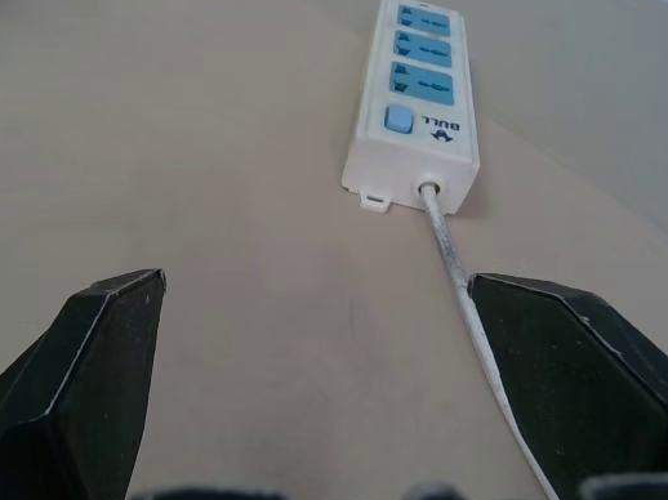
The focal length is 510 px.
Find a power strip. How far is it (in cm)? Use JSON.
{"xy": [417, 139], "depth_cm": 22.9}
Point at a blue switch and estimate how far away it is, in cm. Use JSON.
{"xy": [399, 115], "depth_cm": 23.3}
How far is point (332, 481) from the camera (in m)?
0.16
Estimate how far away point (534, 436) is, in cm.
8.2
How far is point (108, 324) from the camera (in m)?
0.07
